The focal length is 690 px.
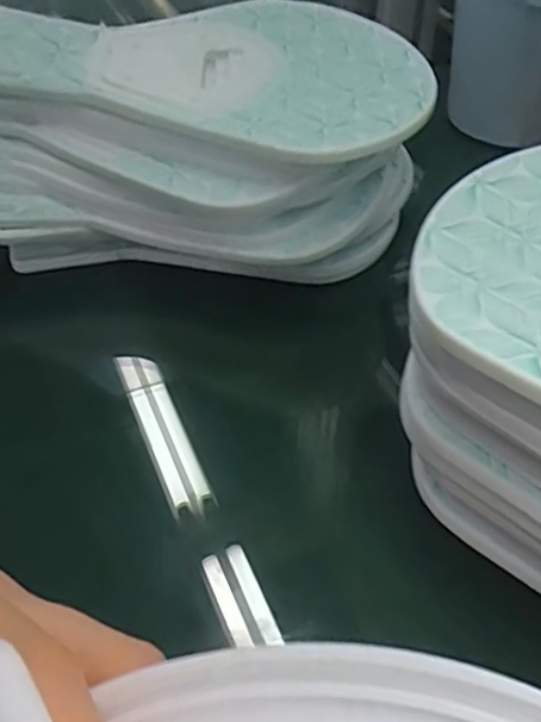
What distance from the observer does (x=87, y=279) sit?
1.549 feet

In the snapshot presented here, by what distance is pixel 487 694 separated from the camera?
0.102m

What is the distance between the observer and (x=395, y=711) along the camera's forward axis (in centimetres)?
10.5

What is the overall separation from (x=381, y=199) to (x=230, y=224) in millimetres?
97

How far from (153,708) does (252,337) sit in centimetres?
36.8

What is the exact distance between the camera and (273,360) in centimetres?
49.6

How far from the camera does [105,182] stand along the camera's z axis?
40.9 centimetres

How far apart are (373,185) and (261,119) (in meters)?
0.087

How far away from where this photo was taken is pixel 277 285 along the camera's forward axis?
17.82 inches

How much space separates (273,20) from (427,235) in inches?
10.43

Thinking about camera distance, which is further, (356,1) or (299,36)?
(356,1)

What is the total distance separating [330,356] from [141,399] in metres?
0.333

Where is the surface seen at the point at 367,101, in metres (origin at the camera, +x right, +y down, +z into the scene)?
(0.055, -0.145, 0.385)

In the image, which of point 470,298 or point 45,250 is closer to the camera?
point 470,298

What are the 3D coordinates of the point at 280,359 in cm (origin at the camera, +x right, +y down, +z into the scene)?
(0.8, -0.1, 49.7)

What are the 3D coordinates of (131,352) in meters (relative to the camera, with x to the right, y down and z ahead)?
(-0.103, -0.007, 0.521)

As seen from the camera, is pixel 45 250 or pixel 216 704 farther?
pixel 45 250

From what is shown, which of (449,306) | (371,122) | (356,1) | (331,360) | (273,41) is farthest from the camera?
(356,1)

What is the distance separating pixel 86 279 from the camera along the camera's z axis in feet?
1.550

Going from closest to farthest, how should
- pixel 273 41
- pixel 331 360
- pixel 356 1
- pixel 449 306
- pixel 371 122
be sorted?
1. pixel 449 306
2. pixel 371 122
3. pixel 273 41
4. pixel 331 360
5. pixel 356 1

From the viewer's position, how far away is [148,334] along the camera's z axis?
501 mm

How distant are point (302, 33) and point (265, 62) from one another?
42 millimetres

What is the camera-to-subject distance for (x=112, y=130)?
1.327 feet
